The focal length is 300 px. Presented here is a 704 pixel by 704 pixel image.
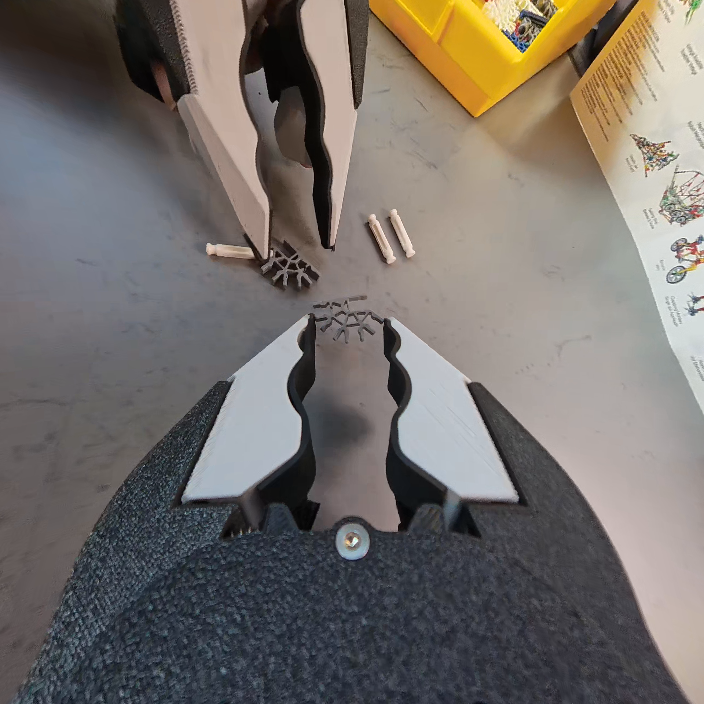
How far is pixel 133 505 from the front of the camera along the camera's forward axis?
0.061m

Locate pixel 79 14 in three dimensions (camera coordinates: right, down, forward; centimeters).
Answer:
(-15.7, -19.4, 17.0)

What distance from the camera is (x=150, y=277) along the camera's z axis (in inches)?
5.70

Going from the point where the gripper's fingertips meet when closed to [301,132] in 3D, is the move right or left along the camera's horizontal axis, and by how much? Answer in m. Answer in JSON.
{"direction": "left", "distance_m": 0.026}

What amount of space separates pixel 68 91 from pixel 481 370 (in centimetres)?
27.9

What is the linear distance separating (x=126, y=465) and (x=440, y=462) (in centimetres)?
12.8

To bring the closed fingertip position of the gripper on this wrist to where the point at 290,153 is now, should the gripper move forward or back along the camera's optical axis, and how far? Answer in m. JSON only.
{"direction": "forward", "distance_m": 0.020}

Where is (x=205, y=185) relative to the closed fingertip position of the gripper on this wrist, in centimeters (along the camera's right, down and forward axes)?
(-8.2, -7.9, 1.3)

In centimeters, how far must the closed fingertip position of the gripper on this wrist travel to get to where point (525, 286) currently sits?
15.0

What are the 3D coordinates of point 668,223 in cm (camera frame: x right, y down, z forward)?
(27.3, -11.0, 25.5)

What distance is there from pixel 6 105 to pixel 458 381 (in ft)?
0.813

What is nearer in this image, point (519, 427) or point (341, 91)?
point (519, 427)

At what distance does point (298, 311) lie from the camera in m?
0.163

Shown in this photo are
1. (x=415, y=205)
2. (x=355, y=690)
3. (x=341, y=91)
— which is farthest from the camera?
(x=415, y=205)

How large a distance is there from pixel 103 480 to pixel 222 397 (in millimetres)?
79

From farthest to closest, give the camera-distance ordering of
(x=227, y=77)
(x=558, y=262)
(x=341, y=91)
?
(x=558, y=262)
(x=341, y=91)
(x=227, y=77)

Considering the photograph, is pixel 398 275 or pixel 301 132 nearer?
pixel 301 132

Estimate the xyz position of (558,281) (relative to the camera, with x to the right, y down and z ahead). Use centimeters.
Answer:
(16.2, -5.5, 23.3)

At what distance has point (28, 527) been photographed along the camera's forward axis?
109 millimetres

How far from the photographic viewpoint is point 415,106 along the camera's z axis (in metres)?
0.238

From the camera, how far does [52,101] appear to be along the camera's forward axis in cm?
15.3

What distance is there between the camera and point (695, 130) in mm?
229

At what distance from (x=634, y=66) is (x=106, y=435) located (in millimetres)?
466

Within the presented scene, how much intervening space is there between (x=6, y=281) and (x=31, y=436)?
68mm

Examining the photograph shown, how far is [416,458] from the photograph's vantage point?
0.071 m

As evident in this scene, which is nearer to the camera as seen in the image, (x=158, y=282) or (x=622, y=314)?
(x=158, y=282)

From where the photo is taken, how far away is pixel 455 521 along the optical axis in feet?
0.212
